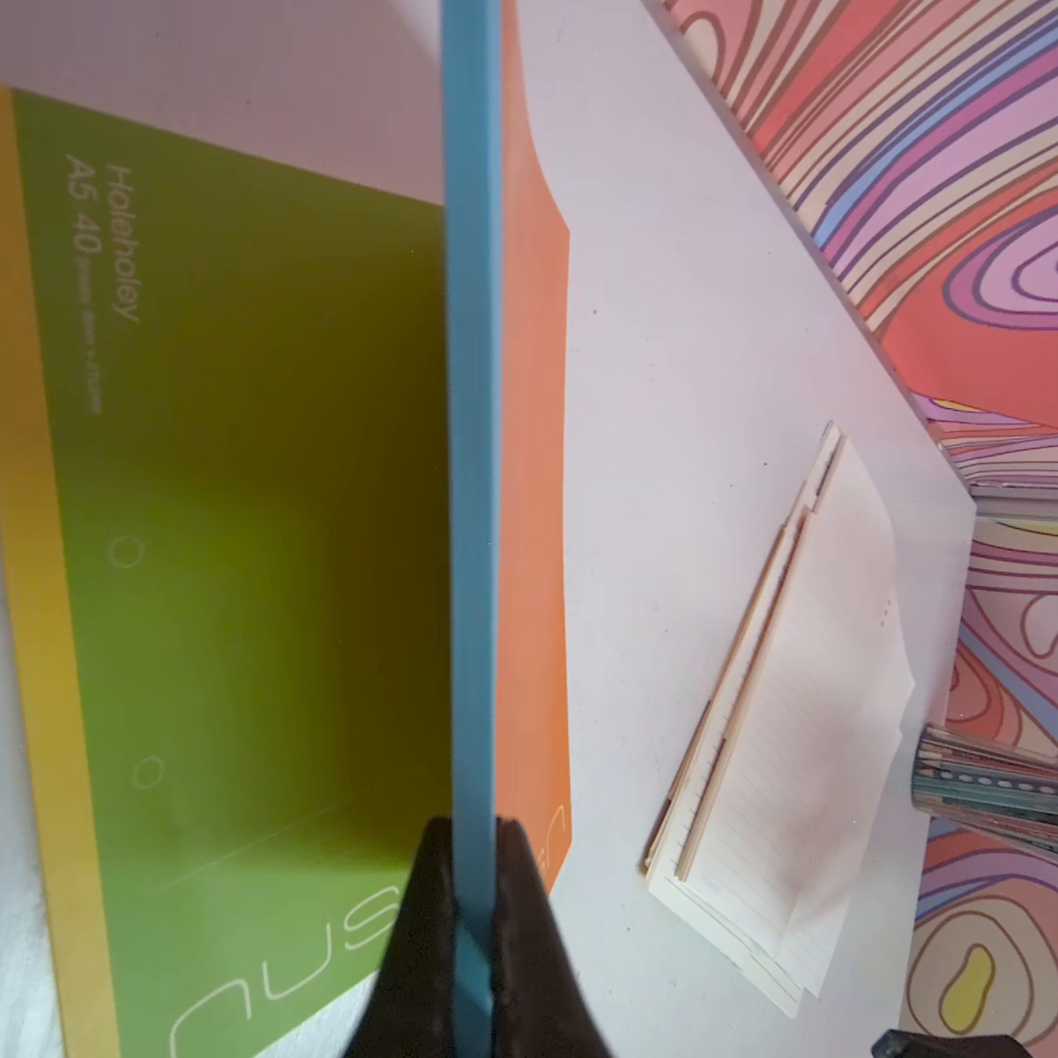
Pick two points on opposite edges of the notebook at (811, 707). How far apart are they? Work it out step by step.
Real size ≈ 28.9 cm
Edge pixels: (722, 949), (885, 509)
Size in the image = √((885 - 722)² + (949 - 509)²) = 469 px
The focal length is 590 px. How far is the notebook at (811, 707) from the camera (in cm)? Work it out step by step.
Depth = focal length · real size / size in the image = 590 · 28.9 / 469 = 36.4 cm
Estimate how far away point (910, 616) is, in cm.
53.6
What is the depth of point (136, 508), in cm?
12.9
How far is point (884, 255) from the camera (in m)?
0.394
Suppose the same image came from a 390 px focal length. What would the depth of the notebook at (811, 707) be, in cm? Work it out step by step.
Depth = focal length · real size / size in the image = 390 · 28.9 / 469 = 24.0 cm
